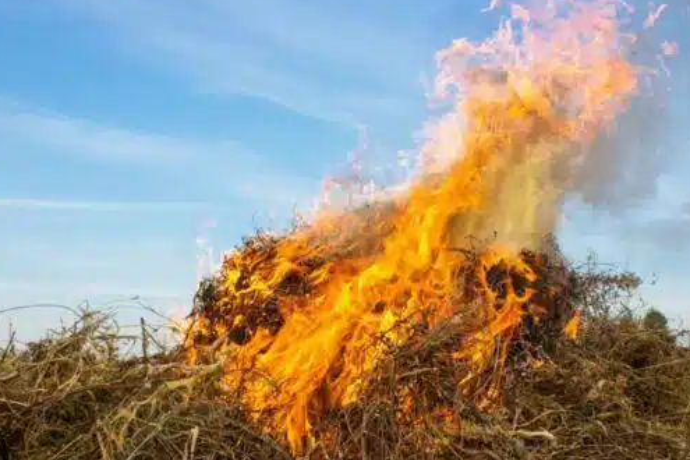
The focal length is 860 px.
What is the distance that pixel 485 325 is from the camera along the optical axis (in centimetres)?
623

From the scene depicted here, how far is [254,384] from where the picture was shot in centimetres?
594

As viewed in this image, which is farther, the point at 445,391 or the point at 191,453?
the point at 445,391

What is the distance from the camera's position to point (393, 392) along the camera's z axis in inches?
216

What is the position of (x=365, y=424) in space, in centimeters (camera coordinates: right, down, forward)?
(13, 122, 534)

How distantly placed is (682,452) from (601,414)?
0.58 meters

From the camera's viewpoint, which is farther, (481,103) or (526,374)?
(481,103)

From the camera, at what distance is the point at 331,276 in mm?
6985

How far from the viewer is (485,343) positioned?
6087 mm

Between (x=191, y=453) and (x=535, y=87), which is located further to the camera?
(x=535, y=87)

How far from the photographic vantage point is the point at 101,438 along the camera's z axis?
16.1 feet

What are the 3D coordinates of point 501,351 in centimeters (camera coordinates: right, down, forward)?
(114, 89, 618)

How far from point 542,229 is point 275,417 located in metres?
2.89

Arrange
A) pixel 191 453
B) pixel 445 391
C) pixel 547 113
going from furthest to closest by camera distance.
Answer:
pixel 547 113 > pixel 445 391 > pixel 191 453

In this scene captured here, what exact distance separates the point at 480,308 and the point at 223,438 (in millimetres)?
2160

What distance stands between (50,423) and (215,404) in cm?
98

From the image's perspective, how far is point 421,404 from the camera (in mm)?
5623

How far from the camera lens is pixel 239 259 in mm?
7692

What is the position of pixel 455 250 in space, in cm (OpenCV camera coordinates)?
(87, 16, 671)

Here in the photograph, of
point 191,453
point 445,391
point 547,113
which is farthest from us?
point 547,113

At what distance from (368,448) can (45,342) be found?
230cm

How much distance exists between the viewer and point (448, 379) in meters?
5.74

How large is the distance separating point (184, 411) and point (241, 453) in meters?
0.45
